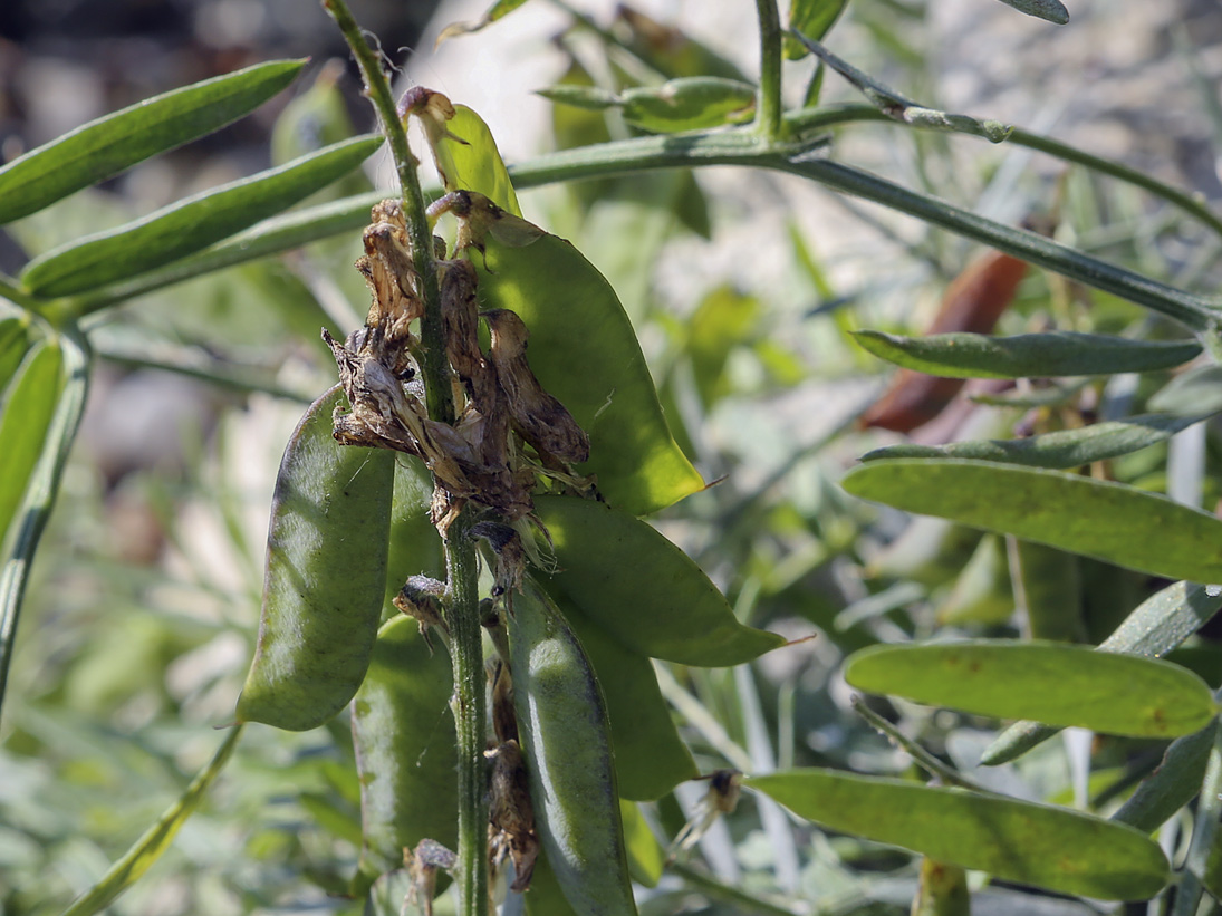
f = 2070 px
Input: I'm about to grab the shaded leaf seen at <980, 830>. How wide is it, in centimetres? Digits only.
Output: 0.4
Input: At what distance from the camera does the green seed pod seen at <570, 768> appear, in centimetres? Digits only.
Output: 11.8
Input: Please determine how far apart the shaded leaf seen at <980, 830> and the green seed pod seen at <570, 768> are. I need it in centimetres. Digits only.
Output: 2.3
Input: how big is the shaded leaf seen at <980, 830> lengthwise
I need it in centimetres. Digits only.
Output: 2.3
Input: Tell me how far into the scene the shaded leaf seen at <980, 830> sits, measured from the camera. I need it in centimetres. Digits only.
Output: 11.4
